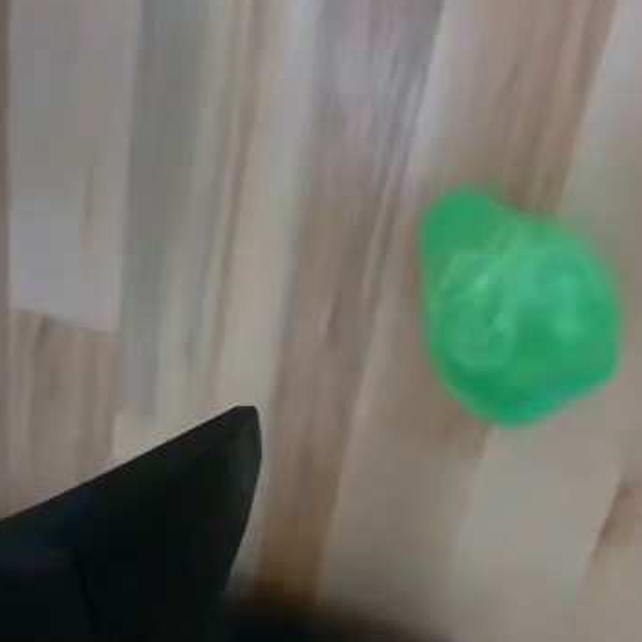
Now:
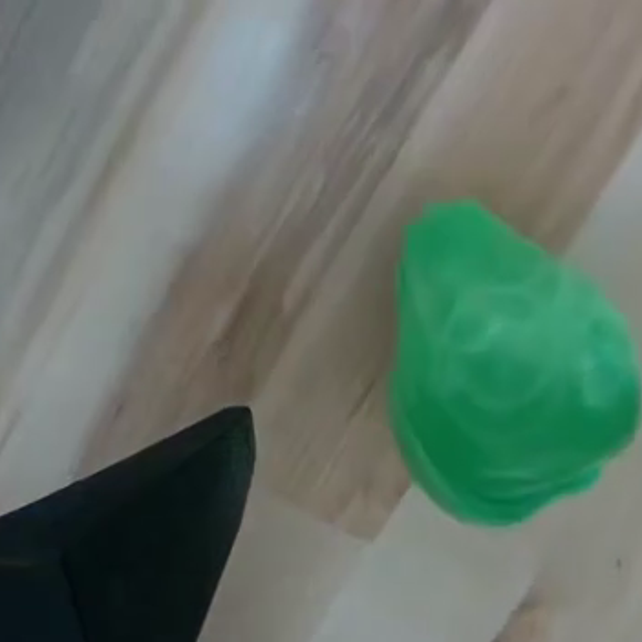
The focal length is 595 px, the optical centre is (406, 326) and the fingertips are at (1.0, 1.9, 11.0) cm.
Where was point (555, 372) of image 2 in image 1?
[511, 308]
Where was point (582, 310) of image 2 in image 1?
[527, 258]
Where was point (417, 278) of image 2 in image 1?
[423, 262]
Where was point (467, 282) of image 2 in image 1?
[452, 255]
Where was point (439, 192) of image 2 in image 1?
[442, 189]
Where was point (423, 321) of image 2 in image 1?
[427, 292]
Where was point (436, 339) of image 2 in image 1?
[432, 304]
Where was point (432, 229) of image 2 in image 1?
[435, 220]
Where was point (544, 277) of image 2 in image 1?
[503, 236]
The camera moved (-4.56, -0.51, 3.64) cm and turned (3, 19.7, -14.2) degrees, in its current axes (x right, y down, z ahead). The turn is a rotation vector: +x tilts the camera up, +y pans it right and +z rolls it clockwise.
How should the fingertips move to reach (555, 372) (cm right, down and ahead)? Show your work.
Match in image 1: (511, 308)
Lens distortion: small
Without the rotation = (511, 308) rotated by (-3, -19.7, 14.2) degrees = (304, 340)
Parallax in x = 304 - 555 = -251 px
Pixels from centre = 304 - 406 = -102 px
Depth = (focal length × move right - pixels from centre × move ahead) / parallax = (595 × (-4.56) - (-102) × 3.64) / (-251) = (-2713.2 - (-371.28)) / (-251) = -2341.92 / (-251) = 9.3 cm
Right of the camera = (x - centre x) × depth / focal length = (555 - 406) × 9.3 / 595 = 2.3 cm
Down from the camera = (y - centre y) × depth / focal length = (372 - 326) × 9.3 / 595 = 0.7 cm
From the fingertips = (right, down, depth) - fingertips = (2.3, 0.7, 9.3) - (1.0, 1.9, 11.0) = (1.3, -1.2, -1.7) cm
Between the fingers? maybe
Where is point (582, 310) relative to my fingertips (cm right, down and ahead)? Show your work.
Match in image 1: (527, 258)
Lens distortion: small
Without the rotation = (527, 258) rotated by (-3, -19.7, 14.2) degrees = (331, 296)
Parallax in x = 331 - 582 = -251 px
Pixels from centre = 331 - 406 = -75 px
Depth = (focal length × move right - pixels from centre × move ahead) / parallax = (595 × (-4.56) - (-75) × 3.64) / (-251) = (-2713.2 - (-273)) / (-251) = -2440.2 / (-251) = 9.7 cm
Right of the camera = (x - centre x) × depth / focal length = (582 - 406) × 9.7 / 595 = 2.9 cm
Down from the camera = (y - centre y) × depth / focal length = (310 - 326) × 9.7 / 595 = -0.3 cm
From the fingertips = (right, down, depth) - fingertips = (2.9, -0.3, 9.7) - (1.0, 1.9, 11.0) = (1.9, -2.2, -1.3) cm
Between the fingers? no
